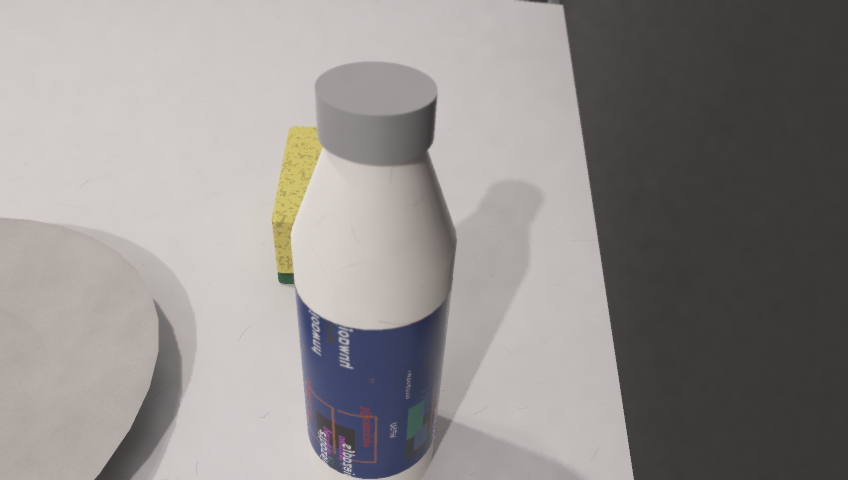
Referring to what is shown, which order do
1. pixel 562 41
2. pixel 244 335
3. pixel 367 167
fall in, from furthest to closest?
pixel 562 41, pixel 244 335, pixel 367 167

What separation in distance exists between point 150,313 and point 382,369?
13.5cm

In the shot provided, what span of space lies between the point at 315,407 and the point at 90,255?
158 mm

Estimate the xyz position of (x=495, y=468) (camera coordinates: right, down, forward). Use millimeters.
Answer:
(27, 87, 246)

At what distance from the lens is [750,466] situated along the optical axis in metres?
0.156

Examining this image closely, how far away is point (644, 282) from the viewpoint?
26.3 cm

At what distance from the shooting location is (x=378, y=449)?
0.697 ft

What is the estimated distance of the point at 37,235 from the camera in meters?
0.311

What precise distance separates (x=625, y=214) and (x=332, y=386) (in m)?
0.175

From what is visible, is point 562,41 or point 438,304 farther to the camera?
point 562,41

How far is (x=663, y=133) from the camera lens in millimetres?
261

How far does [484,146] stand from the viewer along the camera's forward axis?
0.436 m

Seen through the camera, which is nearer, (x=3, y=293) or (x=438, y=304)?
(x=438, y=304)

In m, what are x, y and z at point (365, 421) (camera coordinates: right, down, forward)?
(-0.018, 0.057, 0.203)

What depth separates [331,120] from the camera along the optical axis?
0.496 feet

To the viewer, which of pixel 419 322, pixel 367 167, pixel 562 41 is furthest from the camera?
pixel 562 41

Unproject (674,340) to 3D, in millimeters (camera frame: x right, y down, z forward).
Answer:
(85, 34, 220)

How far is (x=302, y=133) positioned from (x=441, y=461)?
0.193m

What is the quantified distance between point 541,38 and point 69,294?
0.458 m

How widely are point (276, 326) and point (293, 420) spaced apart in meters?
0.053

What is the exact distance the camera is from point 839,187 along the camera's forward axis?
0.436 feet

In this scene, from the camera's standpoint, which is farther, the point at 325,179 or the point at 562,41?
the point at 562,41

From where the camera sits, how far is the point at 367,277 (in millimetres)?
167
